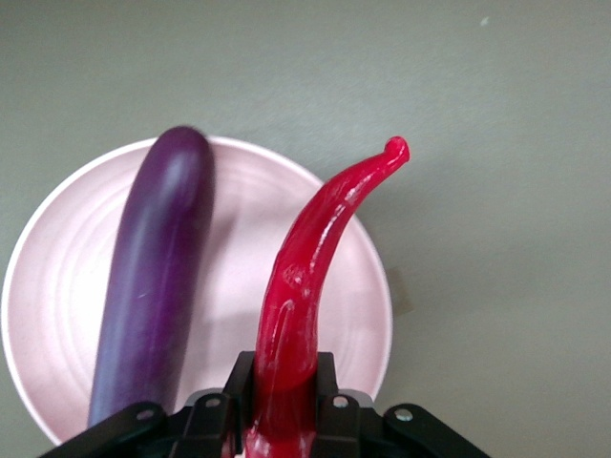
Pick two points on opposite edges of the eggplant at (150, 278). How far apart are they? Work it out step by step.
Real size ≈ 3.6 cm
Edges: (111, 271), (195, 288)
Size in pixels = √((195 - 111)² + (288 - 271)²) = 86 px
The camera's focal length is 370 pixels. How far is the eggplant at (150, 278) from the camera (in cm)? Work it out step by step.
Distance from the camera = focal length · real size / size in pixels = 370 · 3.6 / 86 = 15.5 cm
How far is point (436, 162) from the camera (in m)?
0.208
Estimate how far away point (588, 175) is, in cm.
21.0
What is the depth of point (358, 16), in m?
0.197
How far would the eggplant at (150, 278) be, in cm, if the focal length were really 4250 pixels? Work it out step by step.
Distance from the camera = focal length · real size / size in pixels = 4250 · 3.6 / 86 = 177.9 cm
